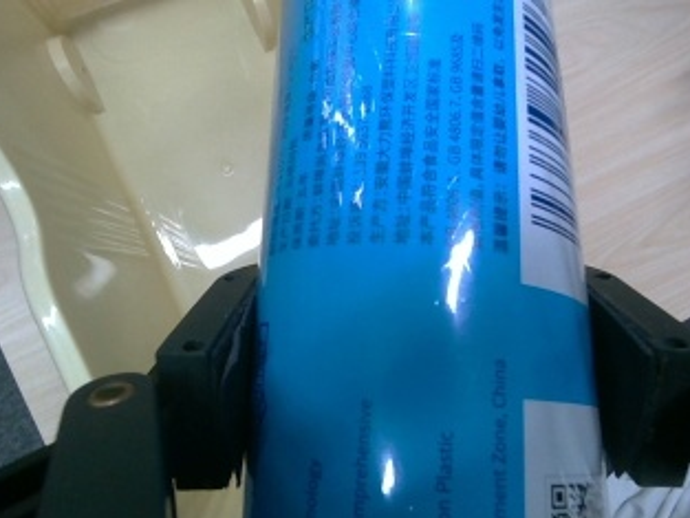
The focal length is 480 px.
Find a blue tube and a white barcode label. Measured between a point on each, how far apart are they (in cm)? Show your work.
Blue tube: pixel (426, 428), depth ≈ 6.4 cm
White barcode label: pixel (552, 265), depth ≈ 7.4 cm
Difference across the image ≈ 3.0 cm
Depth difference = 7.4 - 6.4 = 1.0 cm
Total distance = √(difference across the image² + depth difference²) = √(3.0² + 1.0²) = 3.2 cm
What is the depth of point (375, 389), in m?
0.066
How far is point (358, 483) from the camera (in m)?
0.063
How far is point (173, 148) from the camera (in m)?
0.335
